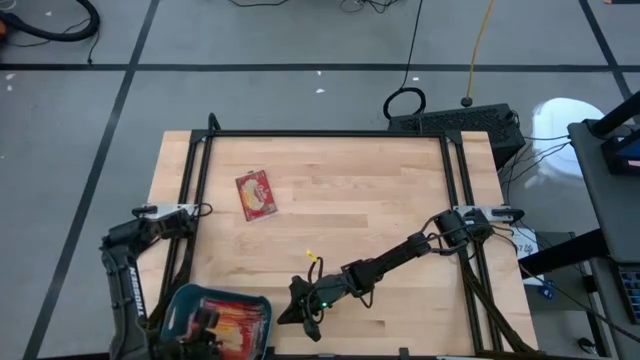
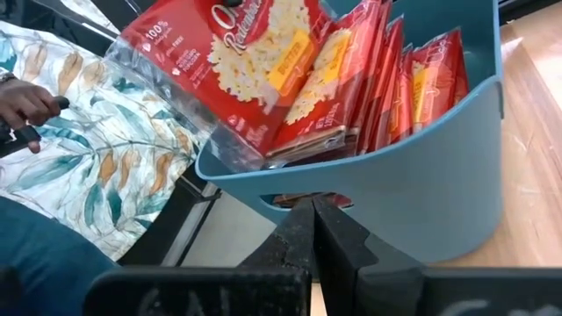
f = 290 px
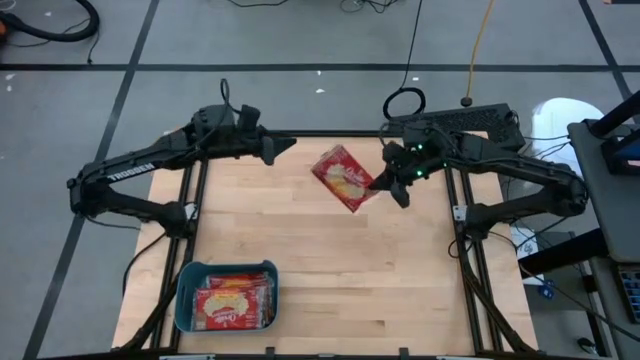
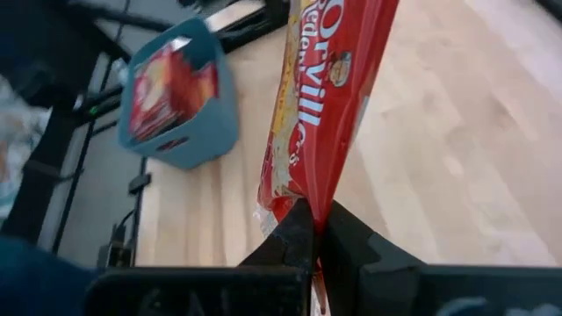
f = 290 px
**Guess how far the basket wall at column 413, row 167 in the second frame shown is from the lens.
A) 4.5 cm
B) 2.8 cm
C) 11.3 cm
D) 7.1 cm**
C)

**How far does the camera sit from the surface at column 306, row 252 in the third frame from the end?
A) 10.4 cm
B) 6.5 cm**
B)

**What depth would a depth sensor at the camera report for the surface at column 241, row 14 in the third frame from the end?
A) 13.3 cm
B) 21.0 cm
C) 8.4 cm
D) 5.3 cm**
B)

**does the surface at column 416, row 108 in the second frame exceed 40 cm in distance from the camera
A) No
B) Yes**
A)

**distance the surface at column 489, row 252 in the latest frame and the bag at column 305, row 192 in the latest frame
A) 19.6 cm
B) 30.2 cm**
B)

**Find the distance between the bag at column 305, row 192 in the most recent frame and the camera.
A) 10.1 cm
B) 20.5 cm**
A)

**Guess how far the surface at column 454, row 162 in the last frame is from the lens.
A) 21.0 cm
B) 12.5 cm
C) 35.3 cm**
C)

